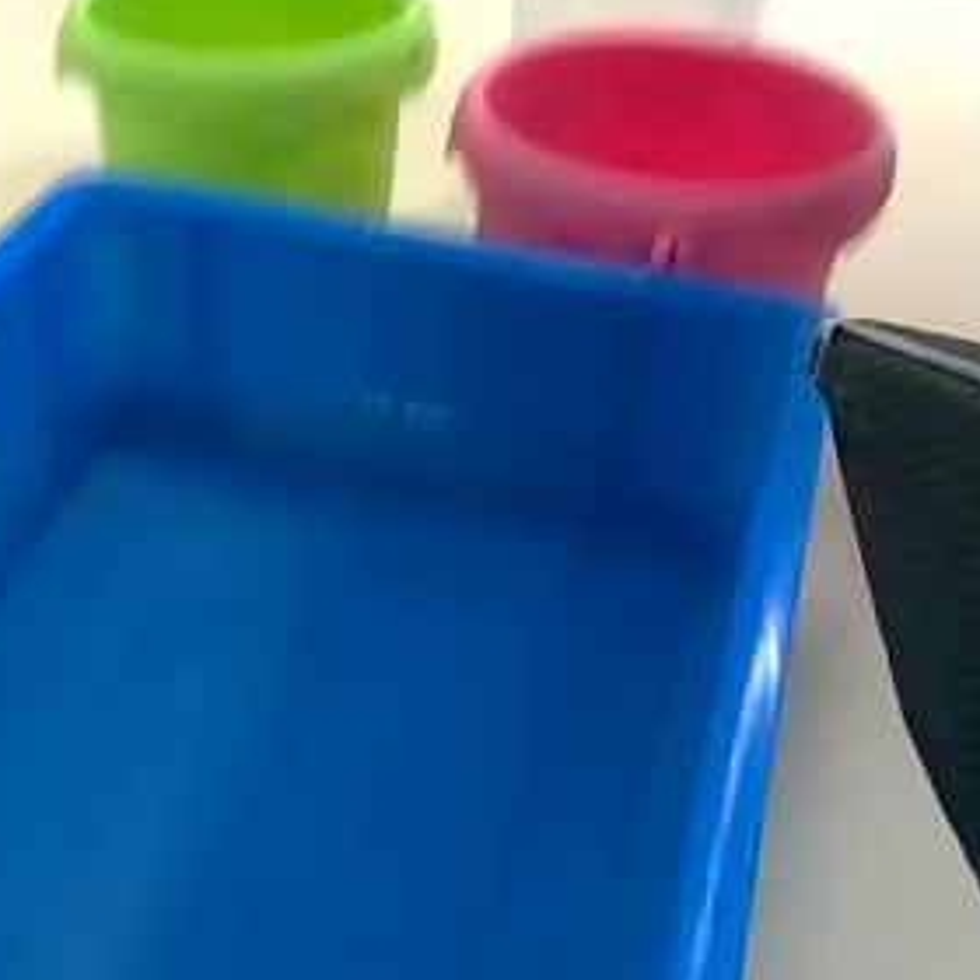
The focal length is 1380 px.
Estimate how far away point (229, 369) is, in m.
0.354
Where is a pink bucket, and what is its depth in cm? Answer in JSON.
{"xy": [687, 152], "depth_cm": 40.1}
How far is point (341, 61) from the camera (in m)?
0.380
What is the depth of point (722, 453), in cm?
31.1
